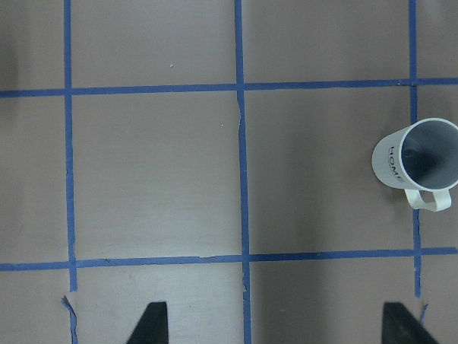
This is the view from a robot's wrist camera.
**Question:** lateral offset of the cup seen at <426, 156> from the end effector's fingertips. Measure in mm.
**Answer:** 230 mm to the right

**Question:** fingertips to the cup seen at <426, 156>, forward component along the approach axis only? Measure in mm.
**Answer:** 326 mm

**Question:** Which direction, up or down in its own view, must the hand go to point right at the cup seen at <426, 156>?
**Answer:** Up

